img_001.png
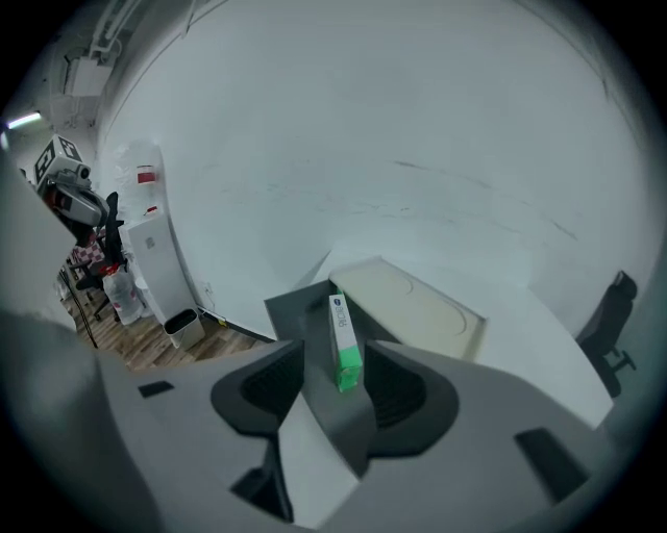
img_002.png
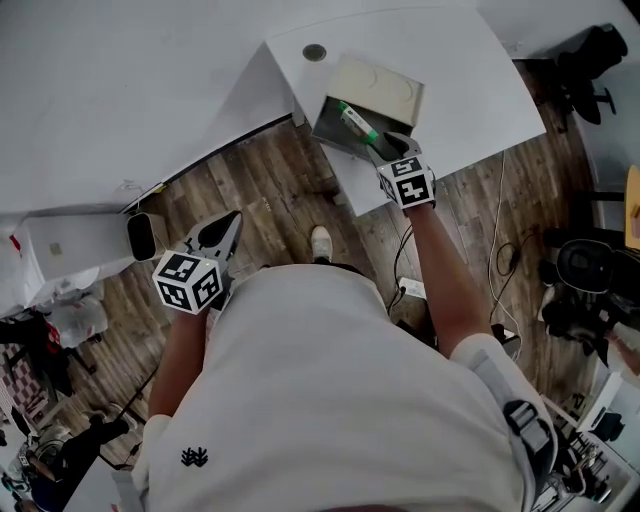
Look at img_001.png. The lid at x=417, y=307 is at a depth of 19.7 cm.
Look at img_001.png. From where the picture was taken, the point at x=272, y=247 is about 58.2 cm away.
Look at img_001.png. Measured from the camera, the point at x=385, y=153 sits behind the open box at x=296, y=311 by 13.1 cm.
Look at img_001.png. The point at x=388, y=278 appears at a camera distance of 25.6 cm.
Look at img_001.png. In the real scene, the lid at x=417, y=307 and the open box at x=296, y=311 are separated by 17.8 cm, point to point.
